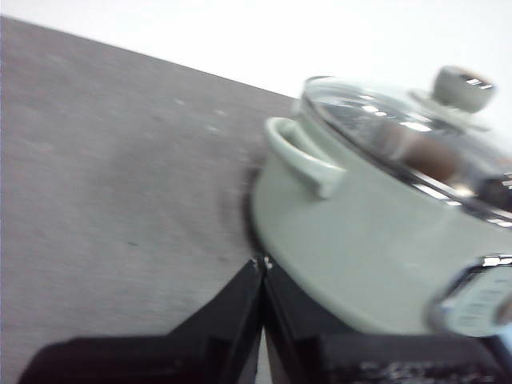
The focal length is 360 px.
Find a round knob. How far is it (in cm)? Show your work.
Location: (459, 88)
Edge pixels: (436, 79), (488, 101)
Size in pixels = √((488 − 436)² + (101 − 79)²) = 56 px
Real size ≈ 4.1 cm
Distance = focal length × real size / size in pixels = 360 × 4.1 / 56 = 26.4 cm
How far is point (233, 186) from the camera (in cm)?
41.2
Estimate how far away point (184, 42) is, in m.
0.707
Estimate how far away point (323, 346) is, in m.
0.055
